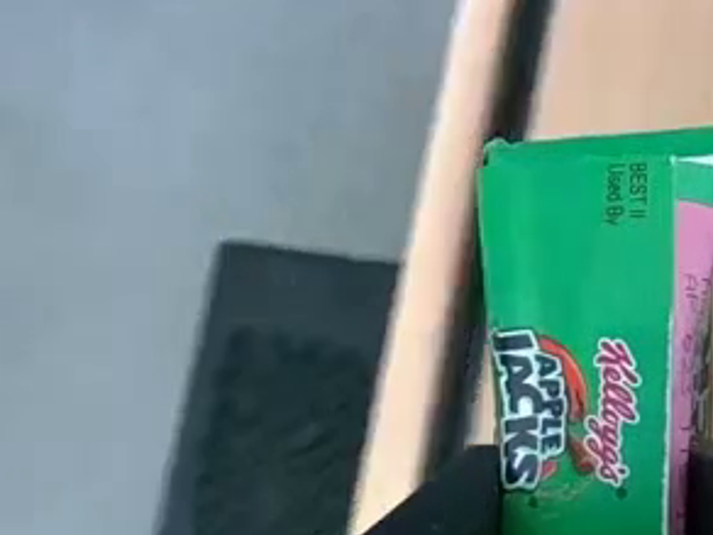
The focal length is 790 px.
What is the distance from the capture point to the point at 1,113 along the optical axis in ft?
4.879

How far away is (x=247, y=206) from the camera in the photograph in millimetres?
1262

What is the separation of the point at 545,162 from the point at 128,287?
126.7 cm

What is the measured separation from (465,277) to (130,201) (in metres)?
1.138

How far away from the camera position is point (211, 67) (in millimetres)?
1351

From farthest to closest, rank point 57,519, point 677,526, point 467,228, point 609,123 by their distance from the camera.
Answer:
1. point 57,519
2. point 467,228
3. point 609,123
4. point 677,526

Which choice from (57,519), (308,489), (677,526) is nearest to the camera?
(677,526)

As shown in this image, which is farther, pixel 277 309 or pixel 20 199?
pixel 20 199

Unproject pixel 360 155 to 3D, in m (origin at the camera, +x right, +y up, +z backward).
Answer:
(0.012, 0.164, -1.207)

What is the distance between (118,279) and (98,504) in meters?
0.343

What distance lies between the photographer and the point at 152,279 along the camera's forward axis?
4.256ft

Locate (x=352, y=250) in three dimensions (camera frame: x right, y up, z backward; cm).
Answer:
(0.0, 2.3, -117.2)

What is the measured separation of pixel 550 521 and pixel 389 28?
1218 millimetres

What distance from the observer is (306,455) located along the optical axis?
22.83 inches

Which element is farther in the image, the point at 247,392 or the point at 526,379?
the point at 247,392

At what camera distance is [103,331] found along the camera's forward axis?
1308mm

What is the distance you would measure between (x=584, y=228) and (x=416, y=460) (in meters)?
0.193

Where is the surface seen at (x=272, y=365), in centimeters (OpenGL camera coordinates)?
(-6.0, -7.4, -60.8)

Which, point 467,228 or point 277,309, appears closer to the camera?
point 467,228

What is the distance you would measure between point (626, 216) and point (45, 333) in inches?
53.53

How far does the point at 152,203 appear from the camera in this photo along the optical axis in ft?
4.366

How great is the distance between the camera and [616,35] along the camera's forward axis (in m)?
0.249

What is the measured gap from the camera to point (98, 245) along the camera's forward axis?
134.9cm
